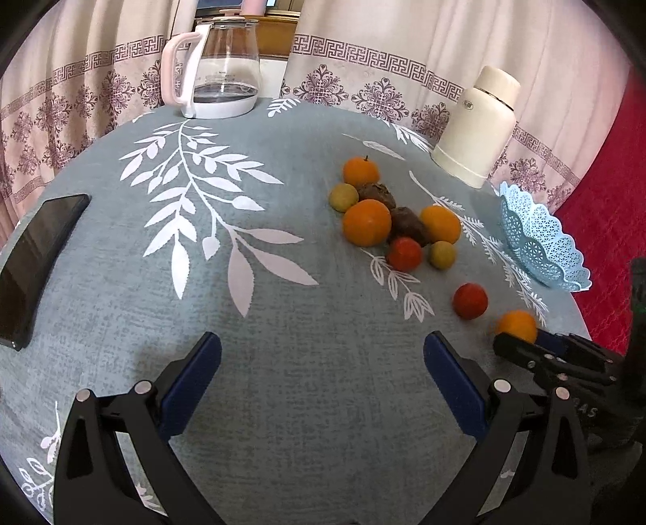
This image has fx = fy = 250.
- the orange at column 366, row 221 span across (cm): 3.9
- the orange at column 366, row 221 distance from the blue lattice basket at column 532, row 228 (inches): 14.6
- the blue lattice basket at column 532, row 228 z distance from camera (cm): 31.9
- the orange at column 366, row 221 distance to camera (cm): 18.1
